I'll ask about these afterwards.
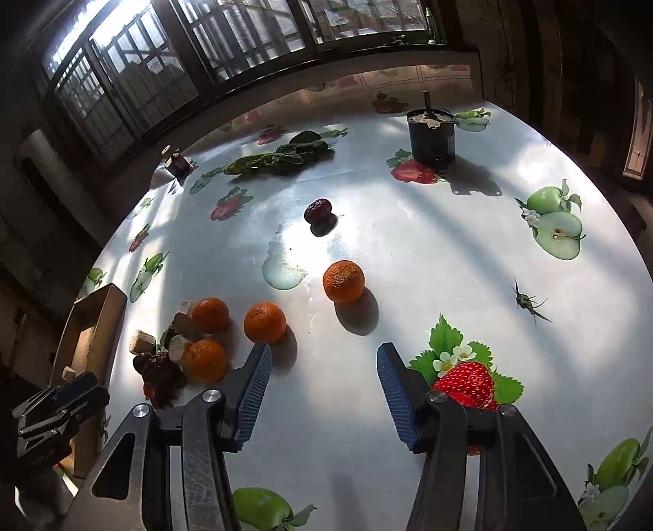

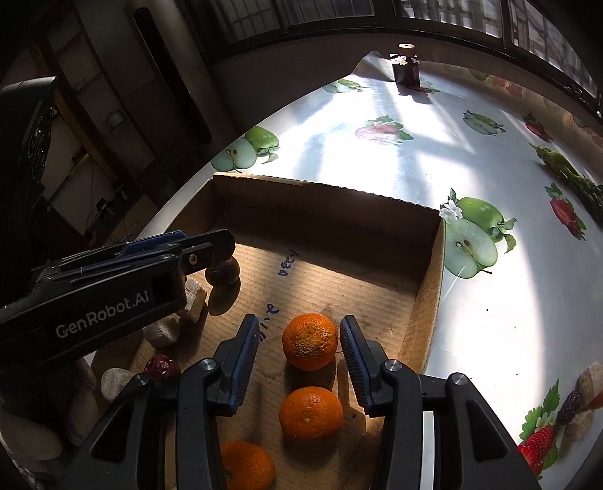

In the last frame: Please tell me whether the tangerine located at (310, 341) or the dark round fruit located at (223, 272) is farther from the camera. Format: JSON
{"answer": "dark round fruit"}

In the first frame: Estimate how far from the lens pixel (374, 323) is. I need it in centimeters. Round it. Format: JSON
{"answer_cm": 17}

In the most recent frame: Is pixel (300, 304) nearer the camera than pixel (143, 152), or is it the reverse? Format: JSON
{"answer": "pixel (300, 304)"}

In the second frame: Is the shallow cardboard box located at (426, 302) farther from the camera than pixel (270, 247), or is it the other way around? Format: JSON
{"answer": "pixel (270, 247)"}

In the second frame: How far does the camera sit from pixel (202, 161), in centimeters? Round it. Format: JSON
{"answer_cm": 159}

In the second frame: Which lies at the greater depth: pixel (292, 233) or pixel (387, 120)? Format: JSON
{"answer": "pixel (387, 120)"}

